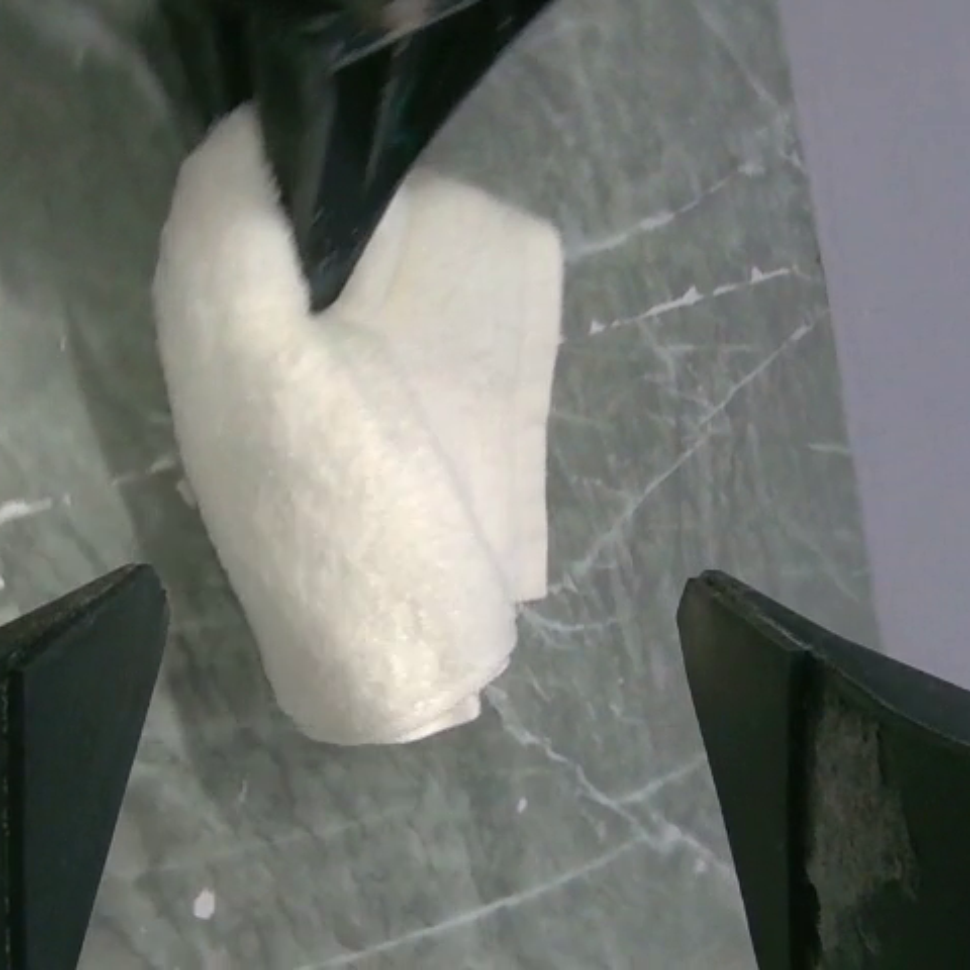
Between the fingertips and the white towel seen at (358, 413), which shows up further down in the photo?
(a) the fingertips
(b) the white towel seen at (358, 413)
a
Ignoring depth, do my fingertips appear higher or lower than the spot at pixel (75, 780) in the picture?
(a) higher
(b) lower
a
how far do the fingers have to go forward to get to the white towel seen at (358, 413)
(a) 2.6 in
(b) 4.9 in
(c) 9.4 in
a
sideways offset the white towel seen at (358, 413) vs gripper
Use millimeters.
17 mm to the left
